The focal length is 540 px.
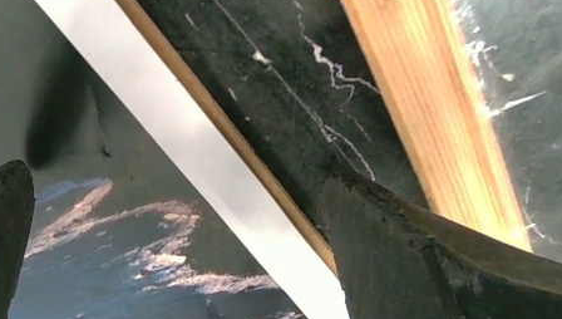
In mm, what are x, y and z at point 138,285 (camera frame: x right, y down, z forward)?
(-47, 41, 177)

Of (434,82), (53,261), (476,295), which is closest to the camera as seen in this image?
(476,295)

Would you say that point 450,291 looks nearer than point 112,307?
Yes

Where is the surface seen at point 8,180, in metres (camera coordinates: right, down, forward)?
(-0.064, 0.005, 0.120)

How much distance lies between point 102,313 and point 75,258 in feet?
0.092

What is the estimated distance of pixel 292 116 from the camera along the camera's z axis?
14.3 cm

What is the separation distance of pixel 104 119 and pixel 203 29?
0.036 metres

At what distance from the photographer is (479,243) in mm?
97

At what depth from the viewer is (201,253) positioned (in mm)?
168

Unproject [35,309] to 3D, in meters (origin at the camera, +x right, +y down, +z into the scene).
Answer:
(-0.086, 0.053, 0.184)

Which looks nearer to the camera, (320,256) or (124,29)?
(124,29)

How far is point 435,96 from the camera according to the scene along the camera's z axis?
11.8 centimetres

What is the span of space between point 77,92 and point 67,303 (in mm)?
87

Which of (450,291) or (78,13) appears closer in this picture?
(450,291)

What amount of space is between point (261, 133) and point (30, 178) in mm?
64

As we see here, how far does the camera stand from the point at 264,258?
0.169 m

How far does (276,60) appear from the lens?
13.2 centimetres

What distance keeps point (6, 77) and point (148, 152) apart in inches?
1.64

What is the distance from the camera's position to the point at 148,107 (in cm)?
13.4

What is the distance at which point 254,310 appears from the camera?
0.186 metres

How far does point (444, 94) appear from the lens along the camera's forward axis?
0.118m

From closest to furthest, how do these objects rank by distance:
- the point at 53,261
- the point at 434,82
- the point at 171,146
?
the point at 434,82 < the point at 171,146 < the point at 53,261

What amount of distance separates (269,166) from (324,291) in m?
0.050
